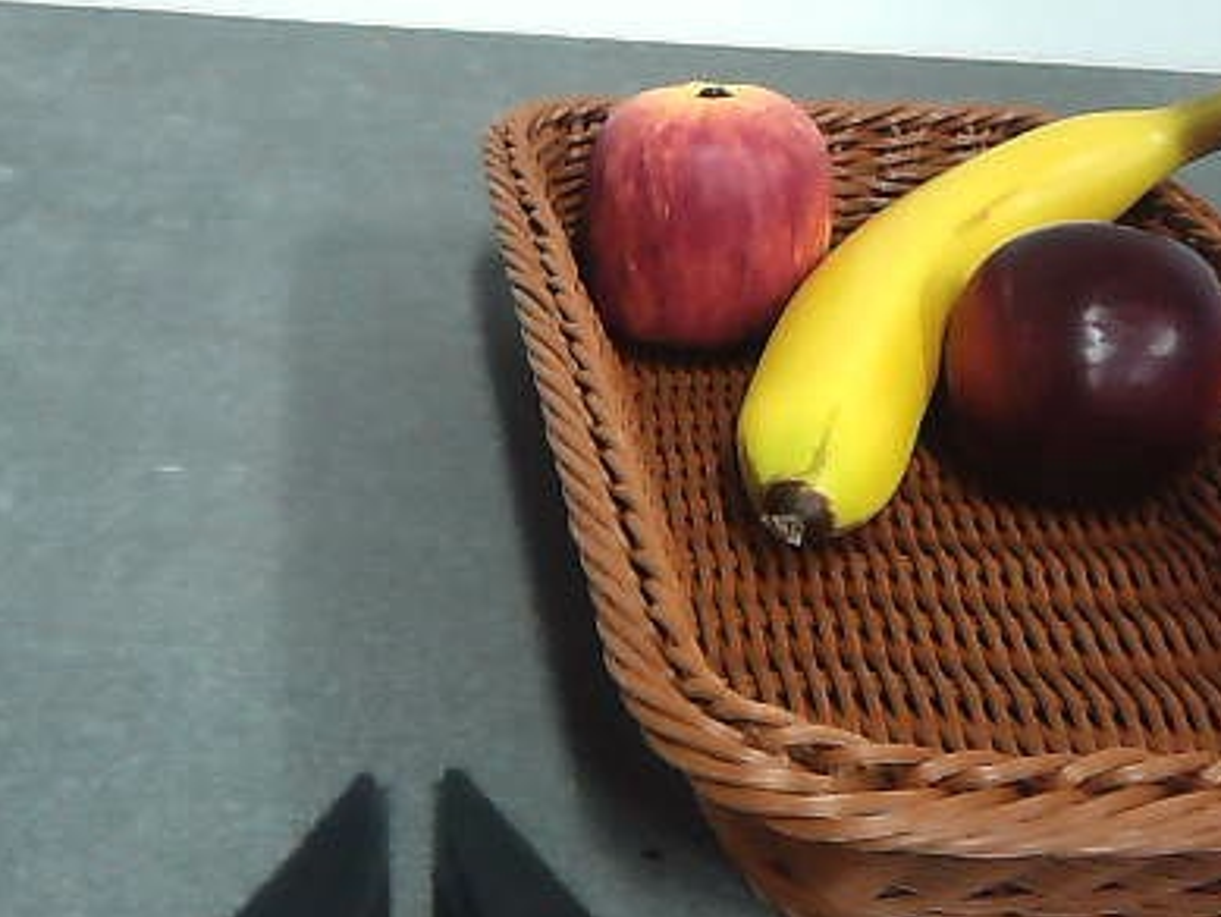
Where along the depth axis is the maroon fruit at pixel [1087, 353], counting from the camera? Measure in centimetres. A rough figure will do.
32 cm
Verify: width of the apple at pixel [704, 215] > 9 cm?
no
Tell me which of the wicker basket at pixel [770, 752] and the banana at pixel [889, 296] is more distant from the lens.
the banana
